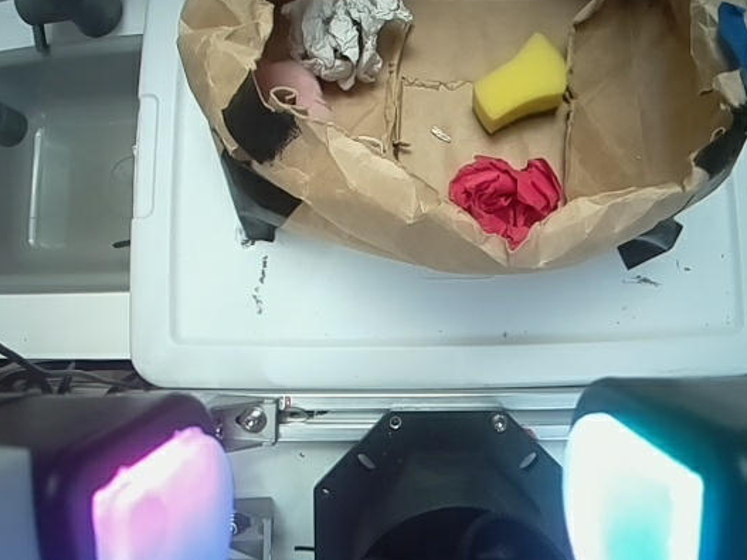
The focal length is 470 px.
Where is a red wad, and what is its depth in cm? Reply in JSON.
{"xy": [508, 196], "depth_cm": 25.4}
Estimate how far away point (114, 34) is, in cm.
32.2
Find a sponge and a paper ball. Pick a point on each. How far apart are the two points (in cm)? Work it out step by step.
Sponge: pixel (522, 82), depth ≈ 26.4 cm
Paper ball: pixel (346, 30), depth ≈ 25.8 cm
Difference in the image plane ≈ 10.4 cm
Depth difference = 26.4 - 25.8 = 0.6 cm
Distance = √(difference in the image plane² + depth difference²) = √(10.4² + 0.6²) = 10.4 cm
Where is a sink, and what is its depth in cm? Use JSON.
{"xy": [36, 180], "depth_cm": 32.7}
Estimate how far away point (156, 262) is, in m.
0.292
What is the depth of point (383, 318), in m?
0.283
